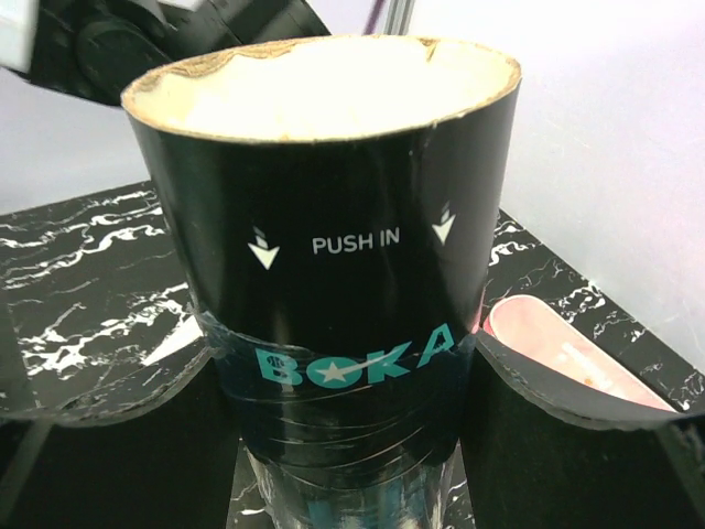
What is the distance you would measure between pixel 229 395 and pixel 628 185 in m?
0.644

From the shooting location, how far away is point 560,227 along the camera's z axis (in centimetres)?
68.0

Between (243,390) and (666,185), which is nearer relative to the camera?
(243,390)

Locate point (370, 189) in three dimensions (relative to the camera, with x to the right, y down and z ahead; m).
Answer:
(0.002, -0.011, 0.061)

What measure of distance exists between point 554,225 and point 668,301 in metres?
0.188

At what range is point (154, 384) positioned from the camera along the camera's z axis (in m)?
0.084

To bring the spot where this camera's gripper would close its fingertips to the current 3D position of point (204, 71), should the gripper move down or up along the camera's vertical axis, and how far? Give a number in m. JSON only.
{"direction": "up", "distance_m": 0.060}

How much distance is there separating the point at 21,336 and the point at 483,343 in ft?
1.724

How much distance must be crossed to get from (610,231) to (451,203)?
654mm

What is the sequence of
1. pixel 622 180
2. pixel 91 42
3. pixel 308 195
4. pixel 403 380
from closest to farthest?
pixel 308 195, pixel 403 380, pixel 91 42, pixel 622 180

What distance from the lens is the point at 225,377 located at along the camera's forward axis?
0.090 metres

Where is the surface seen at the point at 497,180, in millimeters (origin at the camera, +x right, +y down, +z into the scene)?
(25, -16, 75)

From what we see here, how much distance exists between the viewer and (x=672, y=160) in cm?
52.3

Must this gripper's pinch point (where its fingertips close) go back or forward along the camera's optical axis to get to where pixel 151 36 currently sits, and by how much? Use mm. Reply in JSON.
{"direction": "forward", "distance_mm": 68}

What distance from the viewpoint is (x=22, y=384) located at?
1.399ft

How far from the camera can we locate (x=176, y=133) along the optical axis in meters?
0.059

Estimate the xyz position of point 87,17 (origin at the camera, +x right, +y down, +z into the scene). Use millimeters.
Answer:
(-126, -118, 200)

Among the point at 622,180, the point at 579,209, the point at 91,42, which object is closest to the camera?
the point at 91,42

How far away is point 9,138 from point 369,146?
67.8 cm

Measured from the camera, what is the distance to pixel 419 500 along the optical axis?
111 millimetres

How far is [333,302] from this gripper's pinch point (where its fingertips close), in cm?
8.0

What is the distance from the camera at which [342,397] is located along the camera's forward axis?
0.271ft

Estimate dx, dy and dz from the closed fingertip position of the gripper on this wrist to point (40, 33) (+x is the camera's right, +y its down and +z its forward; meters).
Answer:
(-0.144, -0.128, 0.048)

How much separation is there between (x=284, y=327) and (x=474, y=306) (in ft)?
0.130

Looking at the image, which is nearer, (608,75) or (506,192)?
(608,75)

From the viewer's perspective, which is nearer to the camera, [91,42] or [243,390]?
[243,390]

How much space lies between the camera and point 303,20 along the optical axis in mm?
254
